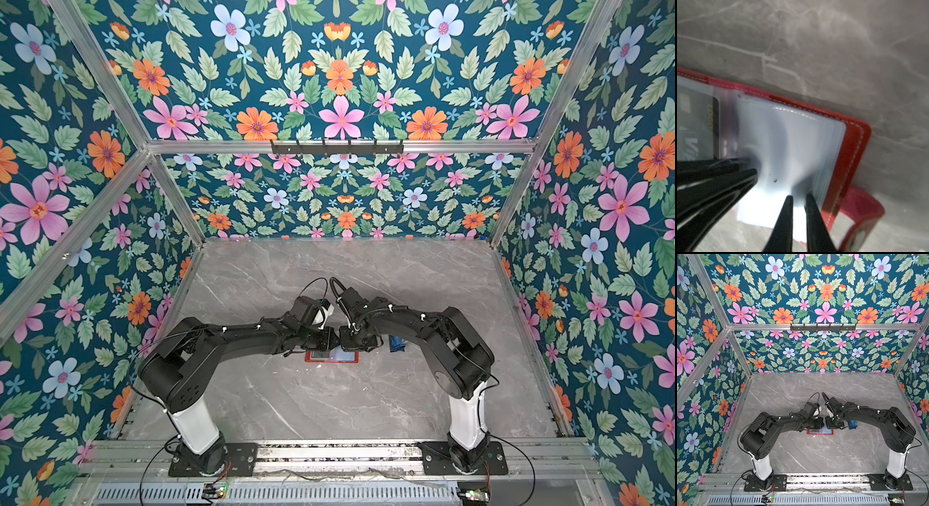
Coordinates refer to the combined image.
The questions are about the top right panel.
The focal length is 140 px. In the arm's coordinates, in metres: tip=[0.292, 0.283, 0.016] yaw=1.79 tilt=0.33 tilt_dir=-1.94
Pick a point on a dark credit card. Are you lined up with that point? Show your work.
Dark credit card: pixel (692, 122)
Going straight down, the gripper lands at: (797, 198)
Offset right in the picture ~ -0.081 m
Offset up in the picture ~ 0.046 m
Picture right, in the arm's axes = (cos(yaw), sin(yaw)) = (cos(1.79), sin(1.79)) = (-0.217, 0.976)
Picture up, in the arm's axes = (-sin(yaw), cos(yaw)) = (-0.976, -0.217)
Move = offset right * picture right + offset up * picture up = -0.081 * (-0.217, 0.976) + 0.046 * (-0.976, -0.217) = (-0.027, -0.089) m
Target = tip + move = (0.292, 0.283) + (-0.027, -0.089) = (0.265, 0.194) m
Length of the move = sqrt((-0.027)**2 + (-0.089)**2) = 0.093 m
Lined up (within 0.02 m)? 0.093 >= 0.02, so no
